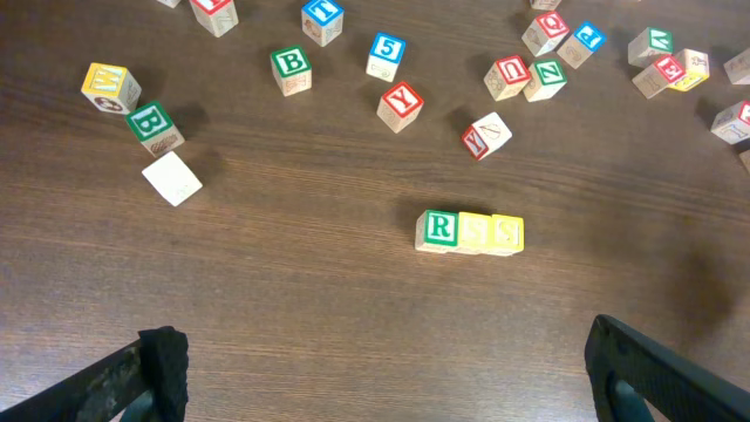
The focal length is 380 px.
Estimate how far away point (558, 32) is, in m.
0.415
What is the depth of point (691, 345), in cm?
36.5
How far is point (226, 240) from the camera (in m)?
0.331
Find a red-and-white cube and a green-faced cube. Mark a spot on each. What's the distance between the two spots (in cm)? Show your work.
Red-and-white cube: at (400, 107), depth ≈ 35.9 cm
Green-faced cube: at (290, 63), depth ≈ 35.5 cm
Difference across the image ≈ 11.1 cm
Depth difference = 35.9 - 35.5 = 0.4 cm
Distance = √(difference across the image² + depth difference²) = √(11.1² + 0.4²) = 11.1 cm
